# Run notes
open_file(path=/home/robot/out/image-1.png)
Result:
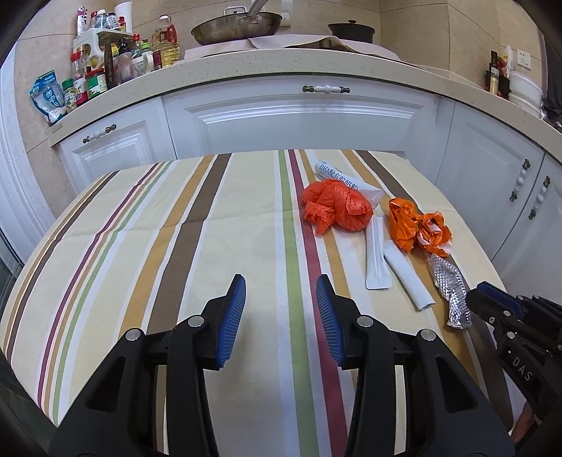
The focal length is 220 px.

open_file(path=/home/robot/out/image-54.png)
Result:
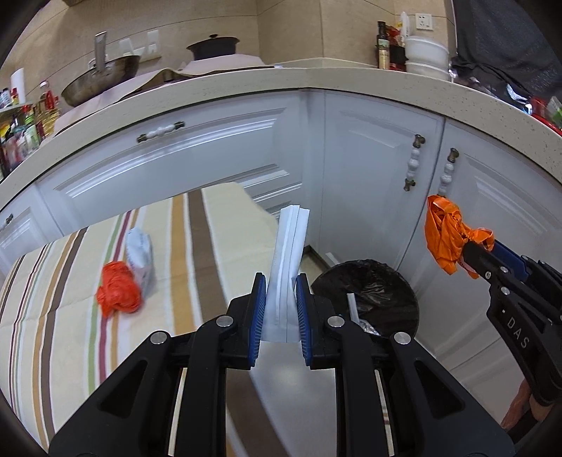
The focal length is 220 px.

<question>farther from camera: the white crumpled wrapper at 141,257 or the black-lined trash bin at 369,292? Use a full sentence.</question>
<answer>Of the white crumpled wrapper at 141,257 and the black-lined trash bin at 369,292, the one with the larger depth is the black-lined trash bin.</answer>
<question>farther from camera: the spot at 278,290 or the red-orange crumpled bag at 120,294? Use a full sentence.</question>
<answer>Comparing the red-orange crumpled bag at 120,294 and the spot at 278,290, the more distant object is the red-orange crumpled bag at 120,294.</answer>
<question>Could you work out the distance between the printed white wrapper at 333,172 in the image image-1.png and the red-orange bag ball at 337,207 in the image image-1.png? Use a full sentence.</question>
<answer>The distance of the printed white wrapper at 333,172 in the image image-1.png from the red-orange bag ball at 337,207 in the image image-1.png is about 0.083m.</answer>
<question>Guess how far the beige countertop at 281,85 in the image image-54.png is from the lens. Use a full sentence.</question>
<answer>Relative to the camera, the beige countertop at 281,85 in the image image-54.png sits at a depth of 0.474m.</answer>
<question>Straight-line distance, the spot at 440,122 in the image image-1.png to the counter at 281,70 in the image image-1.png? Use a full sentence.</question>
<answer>The estimated distance from the counter at 281,70 in the image image-1.png to the spot at 440,122 in the image image-1.png is 0.537m.</answer>
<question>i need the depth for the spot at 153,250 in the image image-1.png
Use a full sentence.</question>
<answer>Looking through the camera, the spot at 153,250 in the image image-1.png is about 0.221m away.</answer>
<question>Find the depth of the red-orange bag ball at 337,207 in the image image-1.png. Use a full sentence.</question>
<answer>The depth of the red-orange bag ball at 337,207 in the image image-1.png is 0.217m.</answer>
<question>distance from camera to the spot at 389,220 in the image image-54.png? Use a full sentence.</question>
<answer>The spot at 389,220 in the image image-54.png sits 0.480m from the camera.</answer>
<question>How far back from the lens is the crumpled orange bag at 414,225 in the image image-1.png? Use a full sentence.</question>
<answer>From where the picture was taken, the crumpled orange bag at 414,225 in the image image-1.png is about 0.192m away.</answer>
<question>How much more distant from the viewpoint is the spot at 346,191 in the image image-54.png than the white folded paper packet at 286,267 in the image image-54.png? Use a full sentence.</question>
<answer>The spot at 346,191 in the image image-54.png sits deeper in the scene than the white folded paper packet at 286,267 in the image image-54.png, by 0.470m.</answer>
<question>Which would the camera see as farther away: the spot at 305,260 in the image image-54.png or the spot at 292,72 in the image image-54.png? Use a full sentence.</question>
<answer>Measured from the camera, the farther of the spot at 305,260 in the image image-54.png and the spot at 292,72 in the image image-54.png is the spot at 305,260 in the image image-54.png.</answer>
